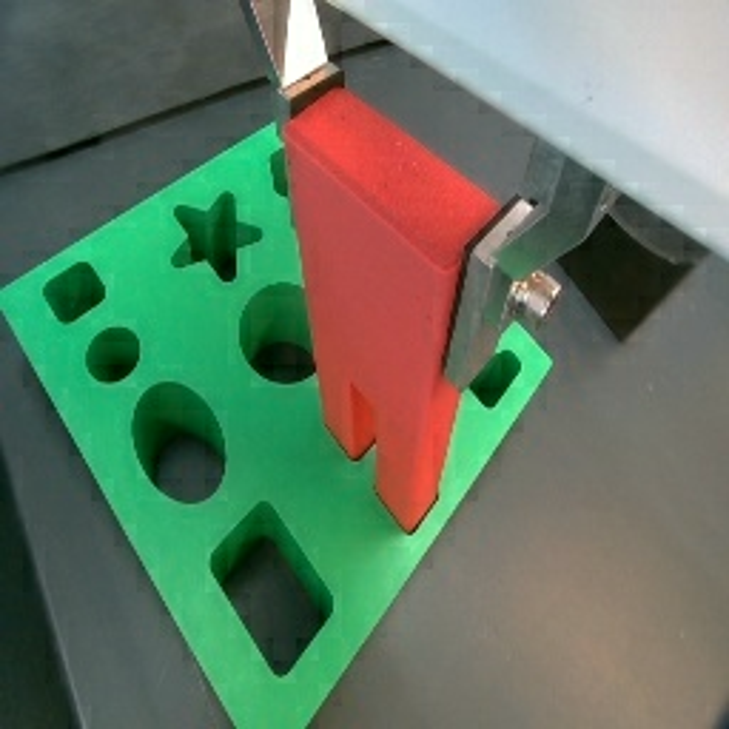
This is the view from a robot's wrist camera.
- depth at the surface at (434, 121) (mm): 438
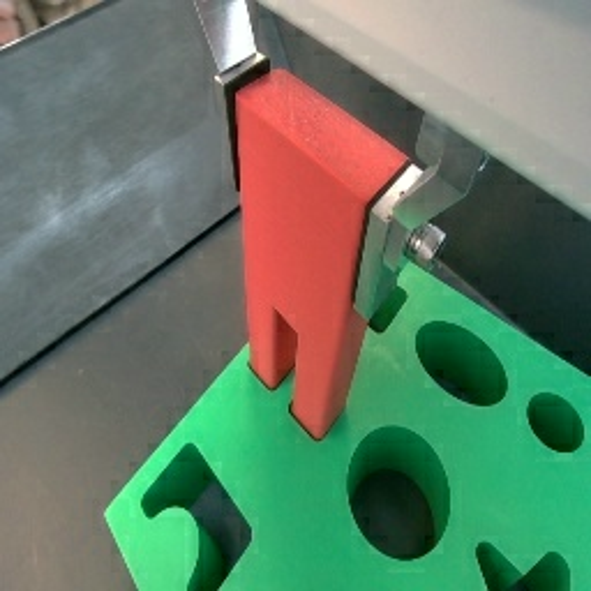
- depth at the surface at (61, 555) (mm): 249
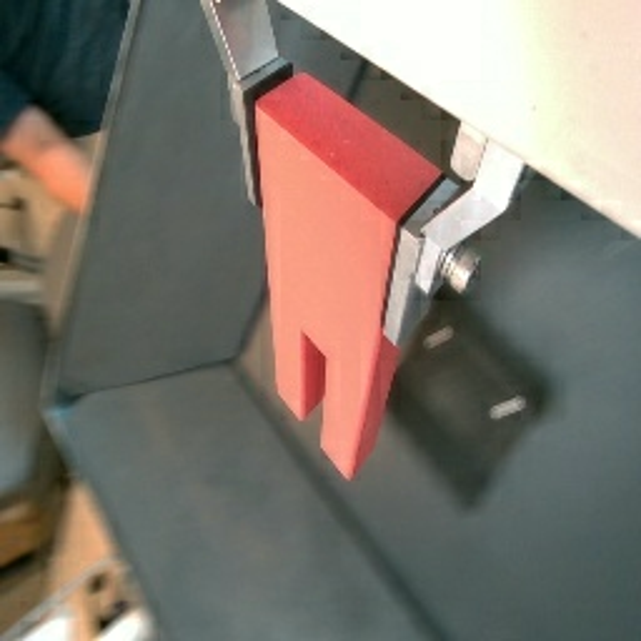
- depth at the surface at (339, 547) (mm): 436
